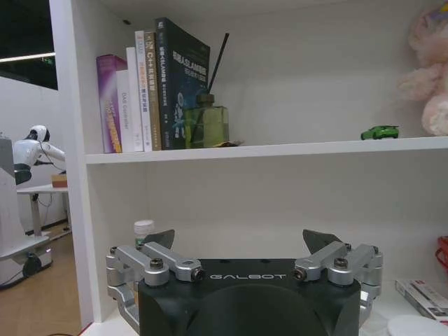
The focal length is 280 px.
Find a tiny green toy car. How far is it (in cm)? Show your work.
Location: (379, 132)
Endpoints: (362, 133), (398, 131)
Apparent size = sqrt((398 - 362)**2 + (133 - 131)**2) = 36 px
Real size ~ 6.2 cm
Depth = focal length * real size / apparent size = 280 * 6.2 / 36 = 48.2 cm
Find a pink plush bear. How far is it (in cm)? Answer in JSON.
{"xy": [425, 84], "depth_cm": 52.7}
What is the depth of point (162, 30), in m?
0.535
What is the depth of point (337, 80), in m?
0.652
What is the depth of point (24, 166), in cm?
260.5
